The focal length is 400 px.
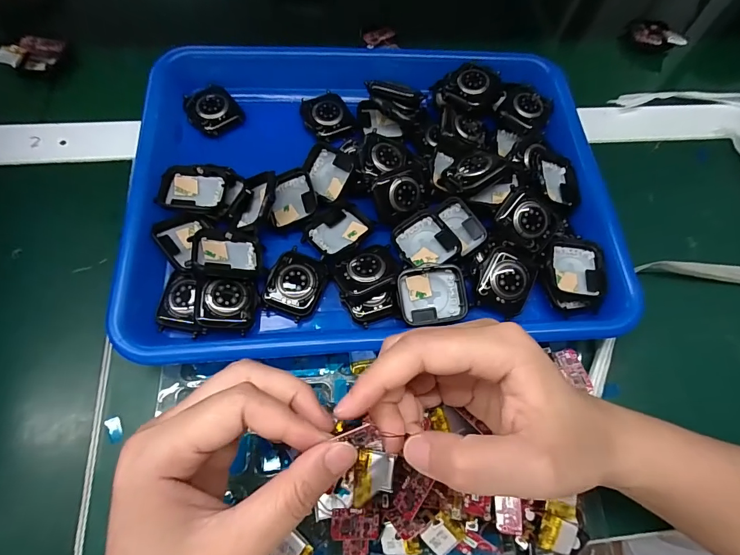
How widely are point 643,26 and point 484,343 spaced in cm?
44.2

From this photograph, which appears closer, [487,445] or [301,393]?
[487,445]

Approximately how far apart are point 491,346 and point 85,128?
374 mm

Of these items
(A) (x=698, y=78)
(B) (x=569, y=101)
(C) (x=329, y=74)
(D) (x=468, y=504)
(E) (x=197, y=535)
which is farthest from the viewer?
(A) (x=698, y=78)

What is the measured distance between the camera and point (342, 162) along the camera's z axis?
287 mm

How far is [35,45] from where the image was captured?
35.5 cm

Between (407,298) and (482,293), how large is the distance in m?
0.05

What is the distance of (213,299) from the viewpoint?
0.800 ft

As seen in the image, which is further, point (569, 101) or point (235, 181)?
point (569, 101)

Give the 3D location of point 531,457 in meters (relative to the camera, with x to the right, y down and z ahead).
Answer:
(0.060, 0.067, 0.149)

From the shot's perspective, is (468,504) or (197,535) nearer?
(197,535)

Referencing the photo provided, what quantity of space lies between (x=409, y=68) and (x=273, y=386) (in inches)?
12.12

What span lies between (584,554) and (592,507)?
26 millimetres

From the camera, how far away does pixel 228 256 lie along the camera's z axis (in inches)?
10.33

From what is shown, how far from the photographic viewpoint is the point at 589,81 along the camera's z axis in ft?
5.64

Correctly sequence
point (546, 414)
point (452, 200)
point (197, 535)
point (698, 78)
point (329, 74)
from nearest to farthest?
point (197, 535) → point (546, 414) → point (452, 200) → point (329, 74) → point (698, 78)

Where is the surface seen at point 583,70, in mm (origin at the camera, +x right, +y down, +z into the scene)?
(923, -894, 1728)

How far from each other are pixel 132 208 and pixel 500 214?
24.0 centimetres

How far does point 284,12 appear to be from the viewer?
105.6 centimetres

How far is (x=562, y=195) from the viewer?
0.30m

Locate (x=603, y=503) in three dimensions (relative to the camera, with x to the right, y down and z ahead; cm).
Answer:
(13.8, 13.4, 23.7)

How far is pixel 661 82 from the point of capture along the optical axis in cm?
85.5

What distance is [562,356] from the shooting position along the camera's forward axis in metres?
0.27
